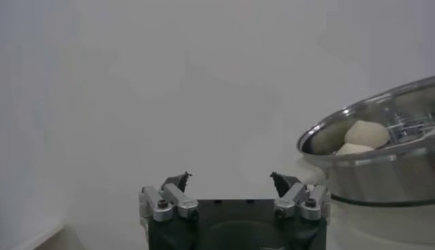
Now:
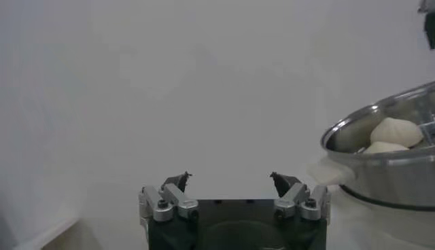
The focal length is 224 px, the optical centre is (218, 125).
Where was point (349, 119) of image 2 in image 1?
[323, 122]
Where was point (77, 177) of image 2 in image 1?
[63, 184]
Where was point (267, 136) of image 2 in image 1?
[250, 139]
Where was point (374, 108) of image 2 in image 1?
[346, 112]
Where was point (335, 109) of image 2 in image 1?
[314, 112]
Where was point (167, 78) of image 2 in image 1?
[152, 84]
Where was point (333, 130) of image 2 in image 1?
[309, 133]
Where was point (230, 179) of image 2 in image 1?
[215, 182]
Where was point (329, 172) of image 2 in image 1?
[304, 173]
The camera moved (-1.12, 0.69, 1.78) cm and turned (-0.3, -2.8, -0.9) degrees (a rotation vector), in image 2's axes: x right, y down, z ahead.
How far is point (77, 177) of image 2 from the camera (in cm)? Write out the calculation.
Same point in image 1: (63, 184)
Lens distortion: small
With the camera's turn undone = (63, 184) rotated by (0.3, 2.8, 0.9) degrees = (78, 179)
Disparity in y = 179 - 177 = 2 px, too small to triangulate
Depth by eye: about 59.1 cm
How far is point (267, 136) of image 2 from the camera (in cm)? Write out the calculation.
Same point in image 1: (250, 139)
Lens distortion: small
With the camera's turn undone = (250, 139) rotated by (0.3, 2.8, 0.9) degrees = (261, 139)
Disparity in x = 261 - 267 = -6 px, too small to triangulate
Depth by eye: about 57.1 cm
